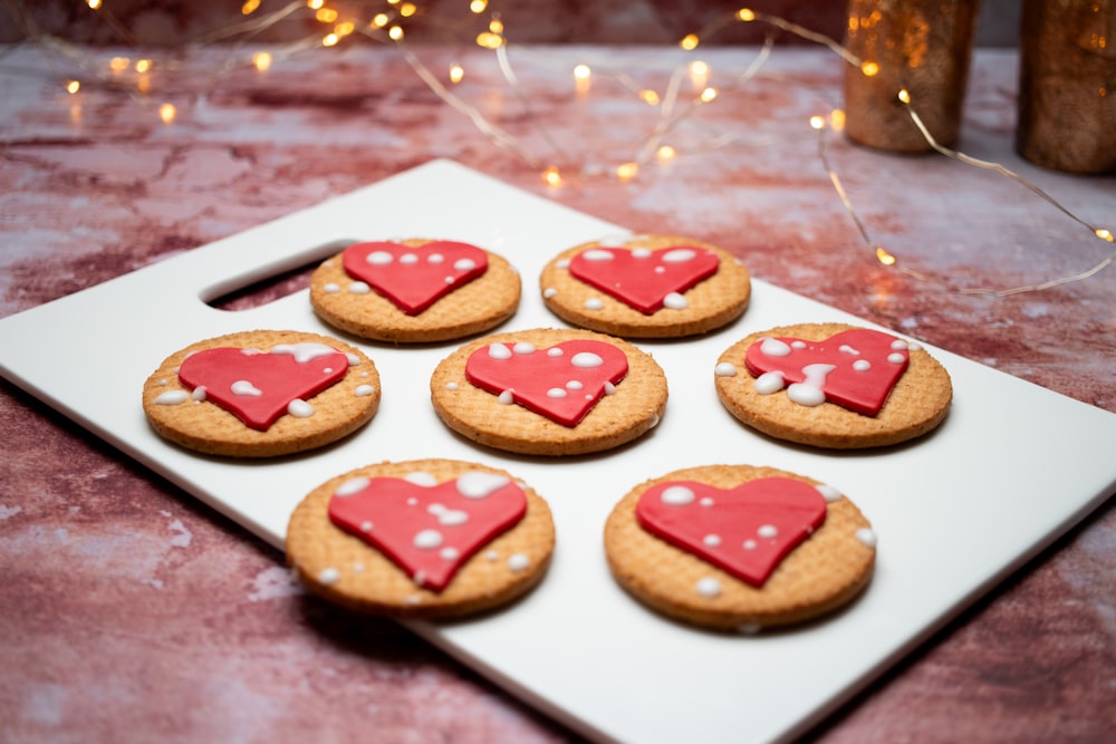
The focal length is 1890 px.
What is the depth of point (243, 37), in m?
0.885
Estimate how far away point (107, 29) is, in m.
0.875
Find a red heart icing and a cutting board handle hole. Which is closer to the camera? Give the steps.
Red heart icing: at (427, 520), depth ≈ 49.5 cm
Cutting board handle hole: at (272, 281), depth ≈ 66.4 cm
Compare the depths: 49.5 < 66.4
Closer to the camera: red heart icing
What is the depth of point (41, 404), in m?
0.581
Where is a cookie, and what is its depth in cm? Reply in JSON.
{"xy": [422, 538], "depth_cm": 48.8}
